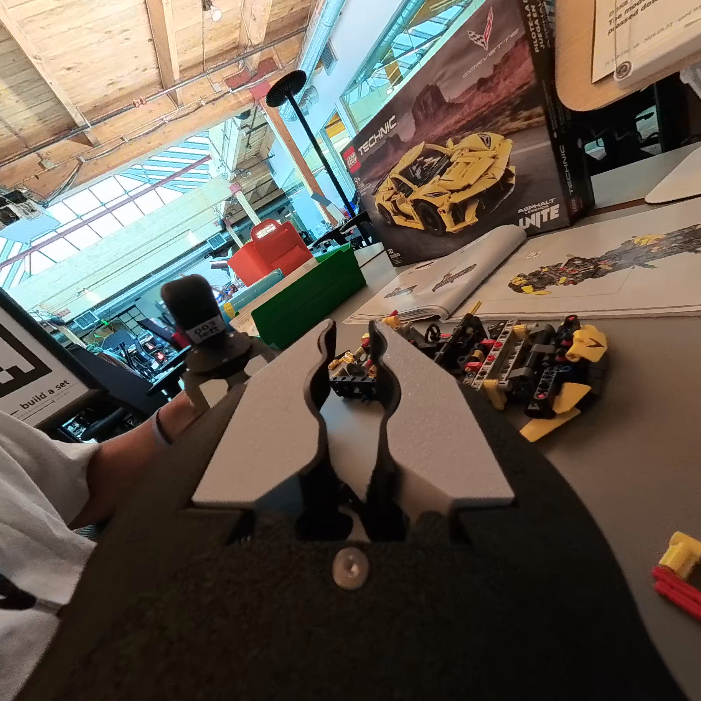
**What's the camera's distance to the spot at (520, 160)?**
393 mm

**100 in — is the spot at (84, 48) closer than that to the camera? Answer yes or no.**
no

